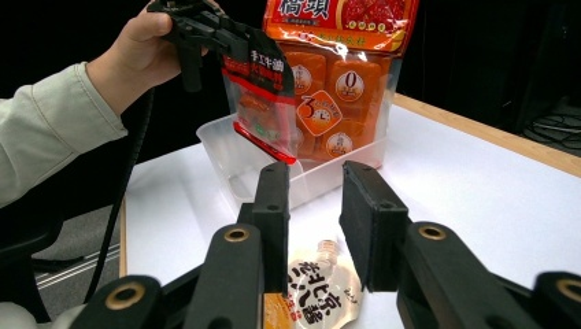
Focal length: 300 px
Depth of point (551, 141) from the viewer (cm)? Roughly is fine.
approximately 149 centimetres
Can you see whether point (478, 87) or point (96, 107) is farther from the camera?
point (478, 87)
What's the z-distance of point (426, 119) from the camera (cm)? Roughly is fine.
approximately 51 centimetres
please estimate depth for point (422, 161)
Use cm. Roughly is fine.
approximately 42 centimetres
